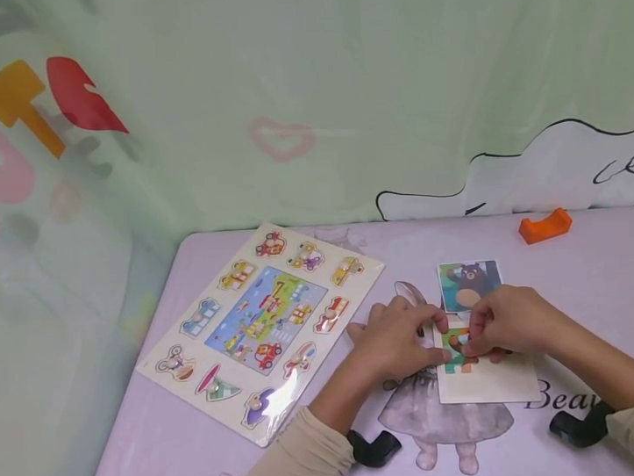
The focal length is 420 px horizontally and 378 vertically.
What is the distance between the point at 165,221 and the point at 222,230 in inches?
3.47

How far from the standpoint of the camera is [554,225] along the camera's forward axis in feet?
1.78

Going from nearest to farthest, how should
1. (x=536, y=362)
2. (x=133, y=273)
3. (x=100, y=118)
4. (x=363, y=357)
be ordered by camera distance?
(x=363, y=357) → (x=536, y=362) → (x=100, y=118) → (x=133, y=273)

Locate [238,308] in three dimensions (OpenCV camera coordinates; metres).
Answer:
(-0.109, 0.111, 0.599)

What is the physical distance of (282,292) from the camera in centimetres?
59.8

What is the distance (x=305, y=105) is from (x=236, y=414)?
0.40 meters

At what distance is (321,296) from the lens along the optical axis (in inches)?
22.69

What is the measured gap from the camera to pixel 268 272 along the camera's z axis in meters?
0.63

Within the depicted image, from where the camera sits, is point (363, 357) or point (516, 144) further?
point (516, 144)

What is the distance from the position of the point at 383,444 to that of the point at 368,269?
0.826 ft

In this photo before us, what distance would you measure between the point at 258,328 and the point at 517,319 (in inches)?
13.05

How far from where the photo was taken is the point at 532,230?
549mm

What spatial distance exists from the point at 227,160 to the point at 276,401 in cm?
34.1

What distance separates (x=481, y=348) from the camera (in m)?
0.46

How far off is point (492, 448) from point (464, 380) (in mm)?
81

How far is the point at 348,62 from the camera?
407 mm

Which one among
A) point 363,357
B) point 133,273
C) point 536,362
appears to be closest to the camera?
point 363,357

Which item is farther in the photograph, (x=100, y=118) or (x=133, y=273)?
(x=133, y=273)

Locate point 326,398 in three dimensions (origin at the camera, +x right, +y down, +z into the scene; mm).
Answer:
(9, 169, 392)

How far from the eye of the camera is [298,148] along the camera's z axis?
0.53 meters

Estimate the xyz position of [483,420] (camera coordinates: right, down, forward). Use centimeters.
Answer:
(18.1, 22.0, 42.6)

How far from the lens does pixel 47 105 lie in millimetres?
492

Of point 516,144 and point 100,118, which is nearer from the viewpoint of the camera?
point 516,144
